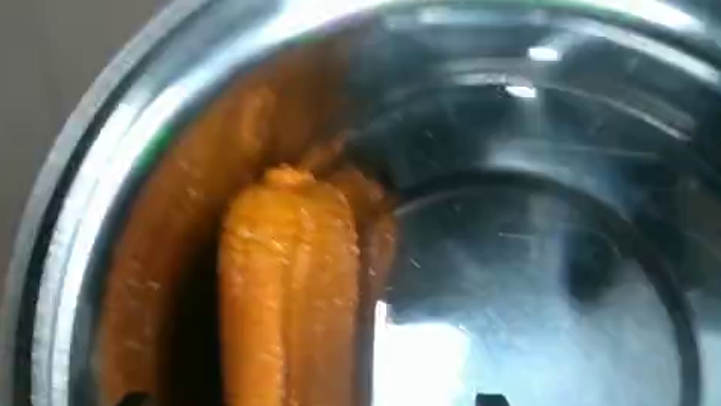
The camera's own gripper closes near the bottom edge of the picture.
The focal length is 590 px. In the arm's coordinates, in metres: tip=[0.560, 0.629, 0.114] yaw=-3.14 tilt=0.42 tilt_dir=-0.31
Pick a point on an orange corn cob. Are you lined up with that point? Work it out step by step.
Orange corn cob: at (288, 332)
Going straight down, the gripper lands at: (411, 338)
Error right in the image ~ -0.025 m
Error up in the image ~ 0.011 m
Image right, in the arm's axes = (cos(yaw), sin(yaw)) = (cos(-3.14), sin(-3.14)) = (-1.000, -0.002)
Image up, in the arm's axes = (-sin(yaw), cos(yaw)) = (0.002, -1.000)
Move = error right * image right + error up * image up = -0.025 * (-1.000, -0.002) + 0.011 * (0.002, -1.000) = (0.025, -0.011) m
Target = tip + move = (0.560, 0.629) + (0.025, -0.011) = (0.585, 0.618) m
Length of the move = sqrt(0.025**2 + (-0.011)**2) = 0.027 m
Lined up (within 0.02 m)? 0.027 >= 0.02, so no
